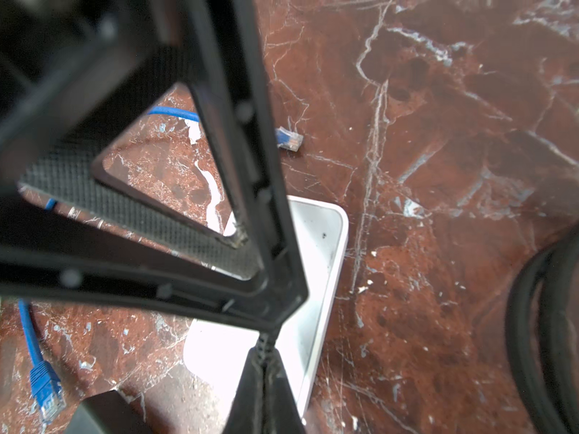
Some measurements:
What's the camera's distance to the ribbed black plug seen at [262, 346]?
About 8.7 centimetres
which one closer to camera, the surface at [493, 273] or the surface at [507, 44]?
The surface at [493, 273]
depth check: the surface at [373, 175] beyond the surface at [351, 304]? True or false?
True
Can you tell me whether the surface at [9, 339] or the surface at [425, 387] is closer to the camera?
The surface at [425, 387]
camera to the surface at [363, 327] distance pls
About 13.7 centimetres
How far apart, point to point, are the ribbed black plug seen at [262, 346] and the surface at [9, 339]?
About 26.1 centimetres
